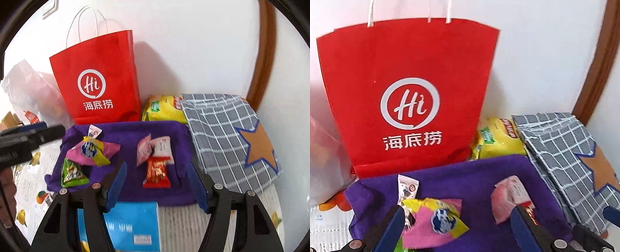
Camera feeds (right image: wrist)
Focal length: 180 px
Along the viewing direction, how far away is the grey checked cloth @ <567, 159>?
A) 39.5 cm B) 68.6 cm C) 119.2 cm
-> A) 39.5 cm
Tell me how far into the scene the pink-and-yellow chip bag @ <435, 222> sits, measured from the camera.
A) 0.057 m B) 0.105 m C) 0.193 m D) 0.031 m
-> C) 0.193 m
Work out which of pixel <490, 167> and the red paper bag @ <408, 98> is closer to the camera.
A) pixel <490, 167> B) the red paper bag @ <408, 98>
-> B) the red paper bag @ <408, 98>
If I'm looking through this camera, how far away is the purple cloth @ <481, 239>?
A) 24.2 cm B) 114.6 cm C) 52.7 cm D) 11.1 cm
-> A) 24.2 cm
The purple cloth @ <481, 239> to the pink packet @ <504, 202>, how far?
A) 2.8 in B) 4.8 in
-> A) 2.8 in
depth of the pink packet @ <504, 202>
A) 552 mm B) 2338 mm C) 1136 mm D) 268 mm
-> D) 268 mm
